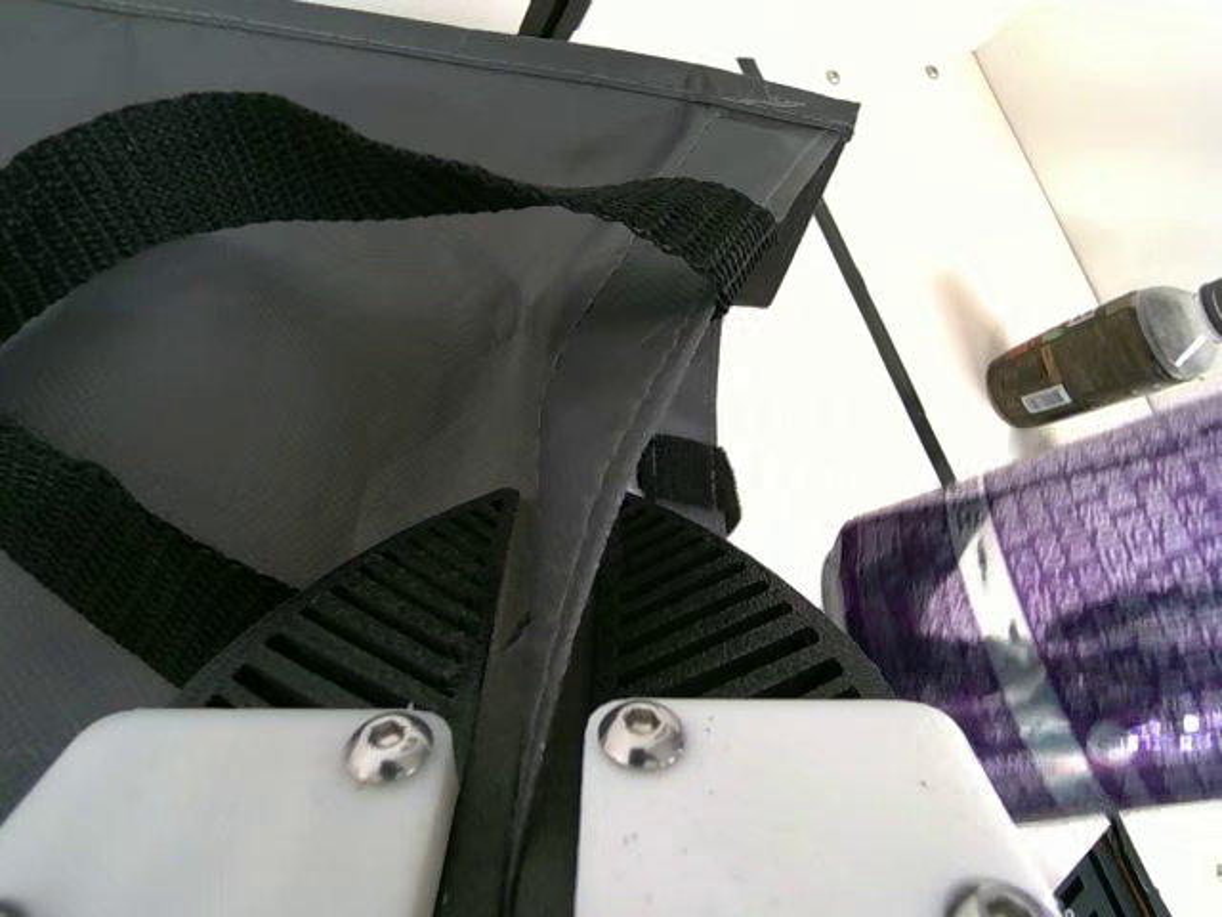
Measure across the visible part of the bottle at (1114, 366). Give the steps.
Actual size ≈ 6.4 cm
Opposite edges: (1096, 310), (1125, 399)
Size in the image = √((1125 − 1096)² + (399 − 310)²) = 94 px
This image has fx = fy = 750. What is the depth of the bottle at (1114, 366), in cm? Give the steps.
Distance from the camera = focal length × actual size ÷ size in the image = 750 × 6.4 ÷ 94 = 51.1 cm
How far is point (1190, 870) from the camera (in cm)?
52.6
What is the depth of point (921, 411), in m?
0.537
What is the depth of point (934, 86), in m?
0.668
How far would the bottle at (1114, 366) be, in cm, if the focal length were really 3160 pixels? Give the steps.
Distance from the camera = focal length × actual size ÷ size in the image = 3160 × 6.4 ÷ 94 = 215.1 cm
